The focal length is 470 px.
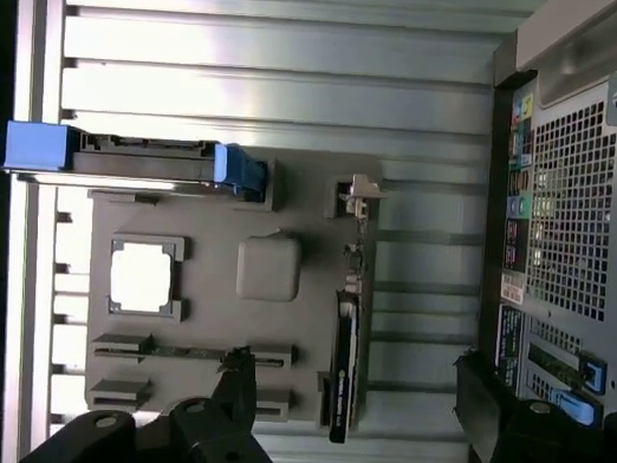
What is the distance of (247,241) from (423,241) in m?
0.183

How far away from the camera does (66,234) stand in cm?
37.2

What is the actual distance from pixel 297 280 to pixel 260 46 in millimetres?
218

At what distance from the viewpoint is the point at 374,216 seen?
0.326m

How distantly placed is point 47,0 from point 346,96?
24.4cm

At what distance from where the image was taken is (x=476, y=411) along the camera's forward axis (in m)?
0.124

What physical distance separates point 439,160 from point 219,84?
0.591ft

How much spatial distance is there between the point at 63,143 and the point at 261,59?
7.64 inches

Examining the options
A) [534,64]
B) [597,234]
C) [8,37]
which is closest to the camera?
[597,234]

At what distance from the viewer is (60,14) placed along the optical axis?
1.195ft

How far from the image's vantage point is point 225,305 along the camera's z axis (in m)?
0.362

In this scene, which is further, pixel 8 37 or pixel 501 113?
pixel 8 37

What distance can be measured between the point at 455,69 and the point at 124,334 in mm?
326

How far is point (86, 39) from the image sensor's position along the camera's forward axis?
1.198 ft

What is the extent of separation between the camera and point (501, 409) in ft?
0.356

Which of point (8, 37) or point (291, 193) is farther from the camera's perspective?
point (8, 37)

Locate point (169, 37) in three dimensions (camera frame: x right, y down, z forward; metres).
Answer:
(-0.107, -0.151, 0.362)

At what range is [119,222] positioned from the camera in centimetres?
36.1

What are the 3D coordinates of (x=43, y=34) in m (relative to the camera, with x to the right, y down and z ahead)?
(-0.207, -0.154, 0.368)

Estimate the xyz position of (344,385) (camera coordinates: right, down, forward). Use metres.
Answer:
(0.022, 0.095, 0.286)

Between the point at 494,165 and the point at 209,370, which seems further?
the point at 209,370

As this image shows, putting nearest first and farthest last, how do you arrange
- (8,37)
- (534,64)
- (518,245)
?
1. (534,64)
2. (518,245)
3. (8,37)

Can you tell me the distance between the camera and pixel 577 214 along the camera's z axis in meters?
0.246
